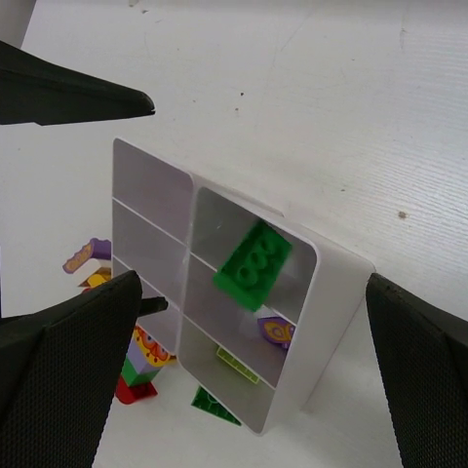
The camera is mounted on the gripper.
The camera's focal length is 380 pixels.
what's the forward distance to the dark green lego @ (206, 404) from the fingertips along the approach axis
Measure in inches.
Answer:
About 0.6 inches.
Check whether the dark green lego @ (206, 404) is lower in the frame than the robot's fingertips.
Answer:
Yes.
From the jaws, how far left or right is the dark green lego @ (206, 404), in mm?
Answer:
Left 48 millimetres.
